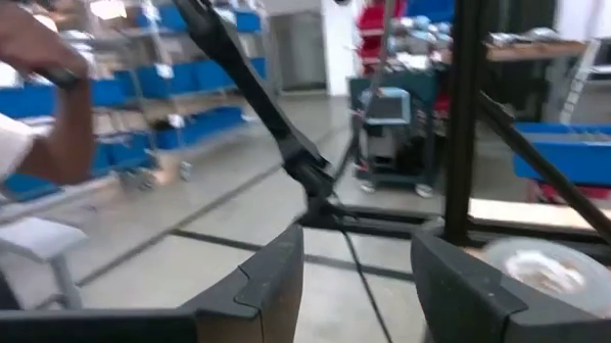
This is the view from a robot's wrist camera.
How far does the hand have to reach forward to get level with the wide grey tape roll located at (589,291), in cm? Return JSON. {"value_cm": 18.6}
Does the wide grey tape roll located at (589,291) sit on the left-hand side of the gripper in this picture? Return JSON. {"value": false}
